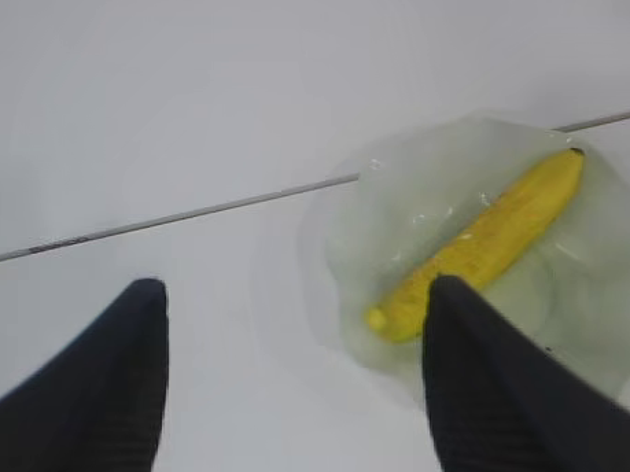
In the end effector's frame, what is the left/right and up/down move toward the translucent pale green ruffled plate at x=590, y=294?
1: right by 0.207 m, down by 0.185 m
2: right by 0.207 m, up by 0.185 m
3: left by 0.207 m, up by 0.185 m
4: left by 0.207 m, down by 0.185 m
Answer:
1: right by 0.207 m, down by 0.185 m
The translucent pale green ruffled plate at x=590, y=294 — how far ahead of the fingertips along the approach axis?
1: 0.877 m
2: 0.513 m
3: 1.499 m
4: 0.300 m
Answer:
4: 0.300 m
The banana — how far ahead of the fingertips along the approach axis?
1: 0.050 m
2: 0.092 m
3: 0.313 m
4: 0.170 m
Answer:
3: 0.313 m
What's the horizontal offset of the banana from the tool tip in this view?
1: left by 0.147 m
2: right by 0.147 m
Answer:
2: right by 0.147 m
